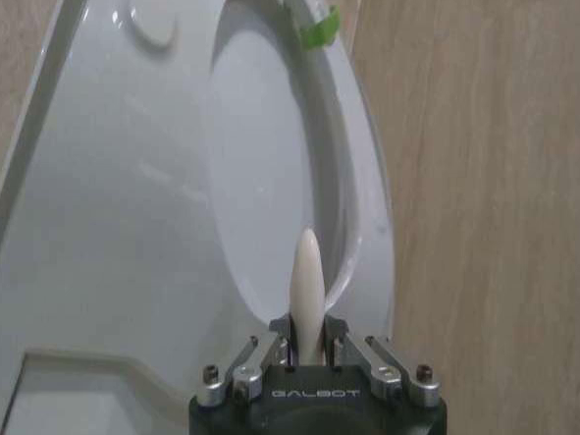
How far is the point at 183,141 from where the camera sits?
0.21 m

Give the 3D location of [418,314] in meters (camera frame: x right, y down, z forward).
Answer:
(0.273, 0.155, 0.666)

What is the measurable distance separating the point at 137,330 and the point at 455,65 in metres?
0.82

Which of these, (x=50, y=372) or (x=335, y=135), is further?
(x=335, y=135)

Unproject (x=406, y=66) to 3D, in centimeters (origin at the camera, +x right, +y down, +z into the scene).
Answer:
(31.6, -30.8, 86.1)

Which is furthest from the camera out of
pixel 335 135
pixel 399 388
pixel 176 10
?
pixel 335 135

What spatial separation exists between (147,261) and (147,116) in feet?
0.22

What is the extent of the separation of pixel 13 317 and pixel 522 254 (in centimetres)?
69.9

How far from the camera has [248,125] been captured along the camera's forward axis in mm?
359

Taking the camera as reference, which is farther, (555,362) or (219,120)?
(555,362)

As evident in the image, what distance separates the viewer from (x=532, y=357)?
520mm

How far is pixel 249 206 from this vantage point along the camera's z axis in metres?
0.35

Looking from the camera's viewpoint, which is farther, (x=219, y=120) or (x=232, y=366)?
(x=219, y=120)

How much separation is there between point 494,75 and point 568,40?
0.13 meters

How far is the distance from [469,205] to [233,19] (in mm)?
552

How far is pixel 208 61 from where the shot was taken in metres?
0.24

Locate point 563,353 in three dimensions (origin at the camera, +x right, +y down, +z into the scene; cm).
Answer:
(44.2, 16.5, 49.6)

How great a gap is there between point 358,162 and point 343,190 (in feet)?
0.10

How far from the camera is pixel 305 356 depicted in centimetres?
18.2

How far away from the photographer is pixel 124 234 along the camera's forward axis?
0.19 meters

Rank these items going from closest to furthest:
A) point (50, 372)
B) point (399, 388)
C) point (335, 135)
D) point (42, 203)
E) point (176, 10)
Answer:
point (399, 388), point (42, 203), point (50, 372), point (176, 10), point (335, 135)

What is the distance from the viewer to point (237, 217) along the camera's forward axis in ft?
1.09

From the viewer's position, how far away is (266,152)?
1.234 feet
